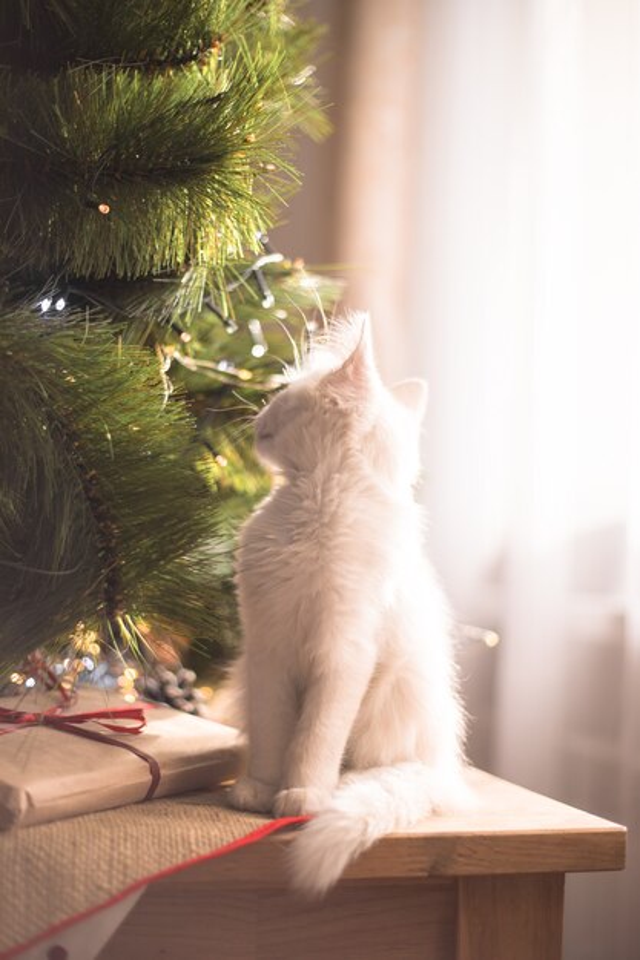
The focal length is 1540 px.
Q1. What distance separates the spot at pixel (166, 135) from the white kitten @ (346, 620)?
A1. approximately 27.6 cm

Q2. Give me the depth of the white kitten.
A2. approximately 78.6 cm

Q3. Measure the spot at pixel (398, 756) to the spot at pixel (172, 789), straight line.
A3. approximately 12.2 cm

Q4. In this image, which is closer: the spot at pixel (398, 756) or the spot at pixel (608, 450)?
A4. the spot at pixel (398, 756)

